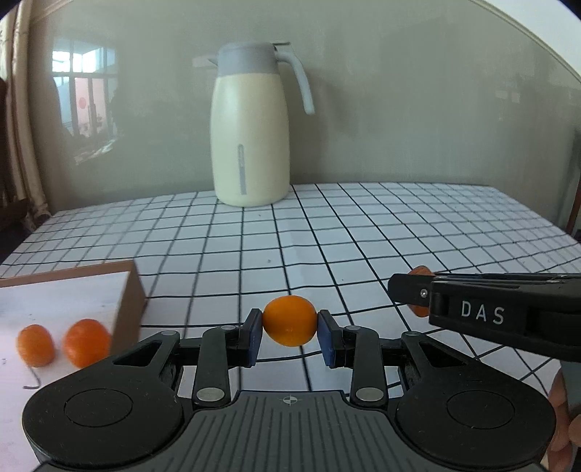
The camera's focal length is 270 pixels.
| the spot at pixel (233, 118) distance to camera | 36.1 centimetres |
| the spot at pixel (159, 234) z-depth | 35.7 centimetres |
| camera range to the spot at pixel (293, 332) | 13.6 centimetres |
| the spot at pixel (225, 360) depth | 7.7 centimetres |
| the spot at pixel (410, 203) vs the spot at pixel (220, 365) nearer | the spot at pixel (220, 365) |
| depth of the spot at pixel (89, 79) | 37.0 centimetres |
